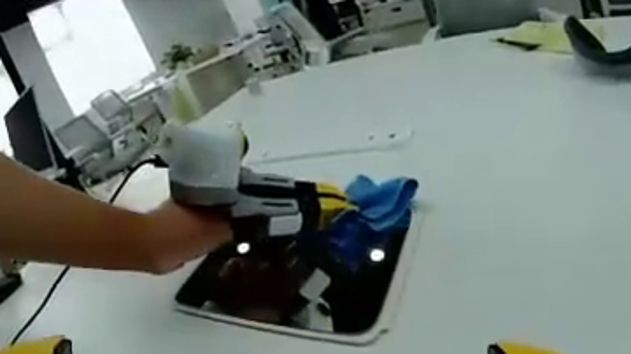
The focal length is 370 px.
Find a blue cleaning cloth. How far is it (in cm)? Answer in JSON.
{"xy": [382, 212], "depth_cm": 33.8}
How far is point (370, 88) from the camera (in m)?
0.743
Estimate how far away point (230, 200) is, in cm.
32.2
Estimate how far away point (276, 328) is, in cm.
28.7
